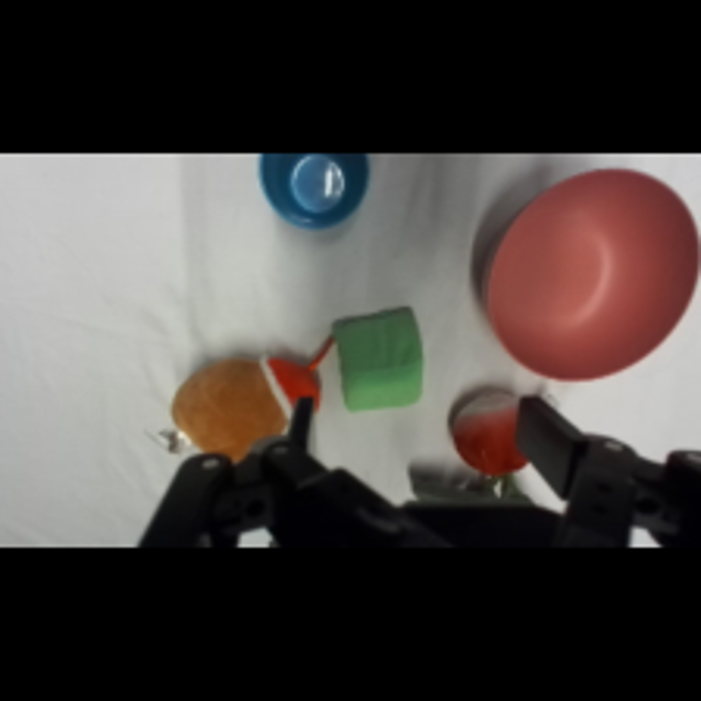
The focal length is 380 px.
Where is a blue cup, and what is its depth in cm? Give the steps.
Location: (311, 192)
Endpoints: (267, 192), (364, 192)
Size in the image = 364 - 267 = 97 px
Real size: about 8.4 cm
Distance from the camera = focal length * real size / size in the image = 380 * 8.4 / 97 = 32.9 cm
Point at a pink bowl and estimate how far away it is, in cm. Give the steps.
Location: (602, 267)
Endpoints: (527, 208), (660, 340)
Size in the image = sqrt((660 - 527)^2 + (340 - 208)^2) = 187 px
Real size: about 17.0 cm
Distance from the camera = focal length * real size / size in the image = 380 * 17.0 / 187 = 34.5 cm
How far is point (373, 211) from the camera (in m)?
0.352
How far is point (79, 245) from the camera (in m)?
0.358
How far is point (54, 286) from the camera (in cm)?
36.9
